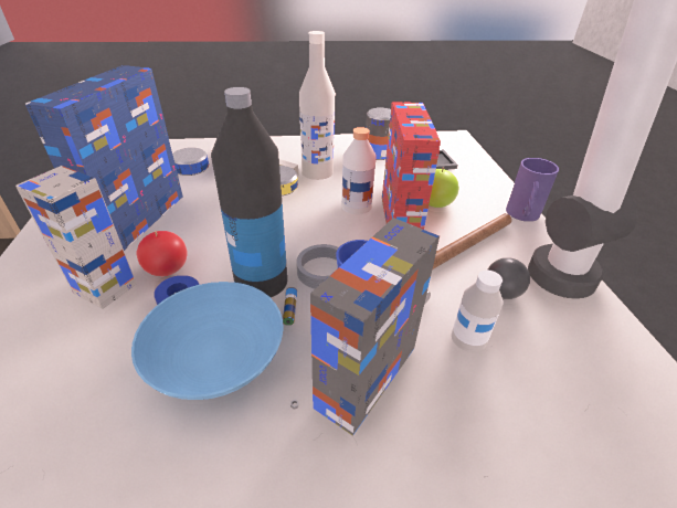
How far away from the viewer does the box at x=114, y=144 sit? 67.0 centimeters
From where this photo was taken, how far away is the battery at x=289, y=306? 62.0 centimeters
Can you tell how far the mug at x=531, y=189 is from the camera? 80.3 centimeters
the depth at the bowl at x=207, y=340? 58.4 centimeters
